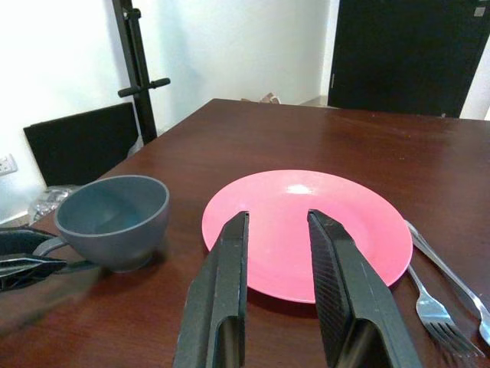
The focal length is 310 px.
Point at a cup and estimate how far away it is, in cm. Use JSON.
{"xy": [113, 218], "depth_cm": 31.7}
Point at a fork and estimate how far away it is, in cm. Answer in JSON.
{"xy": [436, 307], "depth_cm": 25.7}
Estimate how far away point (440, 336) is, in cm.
23.8
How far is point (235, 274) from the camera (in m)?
0.073
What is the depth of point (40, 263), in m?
0.237
